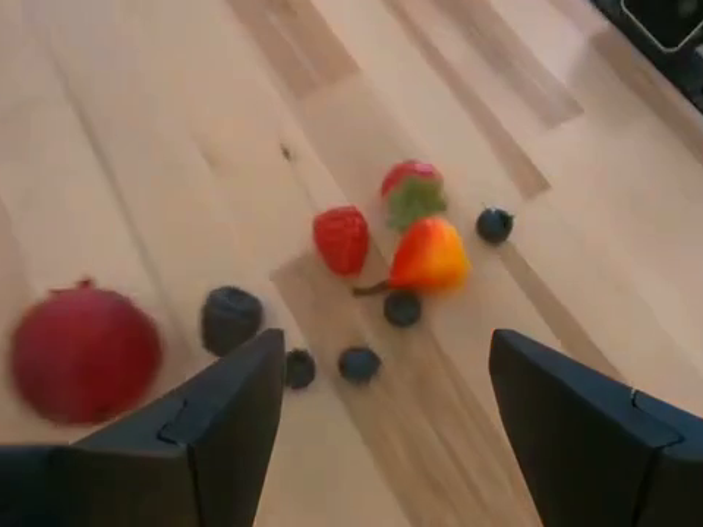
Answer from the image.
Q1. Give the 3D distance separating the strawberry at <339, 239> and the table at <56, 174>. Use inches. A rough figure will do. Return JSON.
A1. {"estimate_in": 5}

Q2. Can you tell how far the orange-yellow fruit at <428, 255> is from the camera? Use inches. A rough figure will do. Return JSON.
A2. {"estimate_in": 7}

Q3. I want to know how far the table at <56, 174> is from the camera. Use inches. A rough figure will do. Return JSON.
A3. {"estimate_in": 8}

